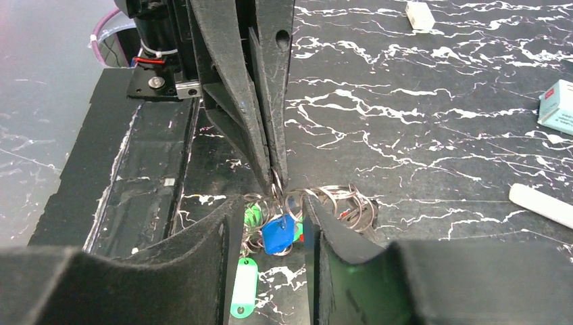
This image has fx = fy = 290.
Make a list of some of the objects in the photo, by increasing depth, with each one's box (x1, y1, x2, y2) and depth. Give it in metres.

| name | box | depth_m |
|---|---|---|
| white plastic object | [509, 183, 573, 229] | 0.300 |
| white plastic object | [405, 1, 435, 30] | 0.473 |

